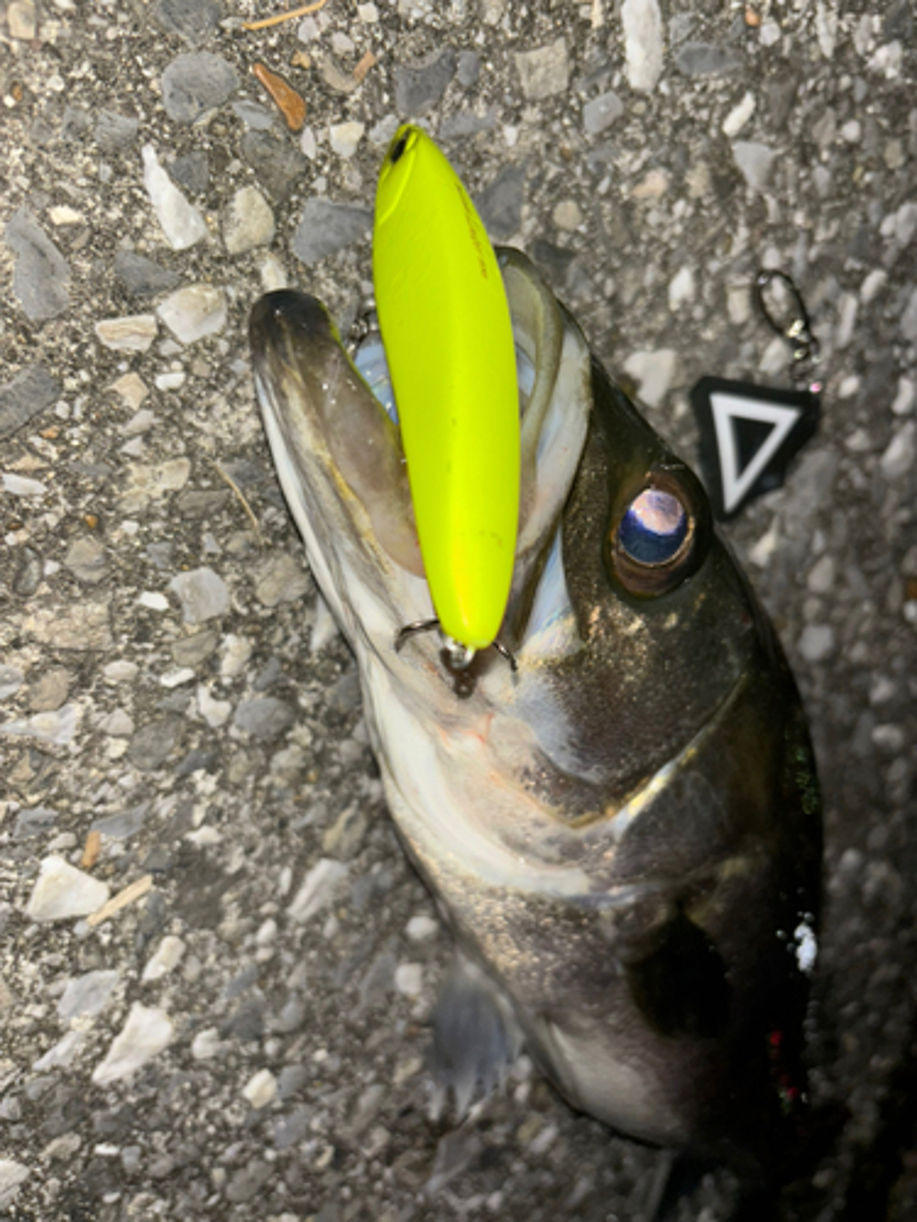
[INFO] real-world larger the chartreuse jig/the pebble at [172, 206]: the chartreuse jig
[INFO] camera depth of the fish: 29.4cm
[INFO] sensor-to-pebble at [172, 206] distance: 30.5cm
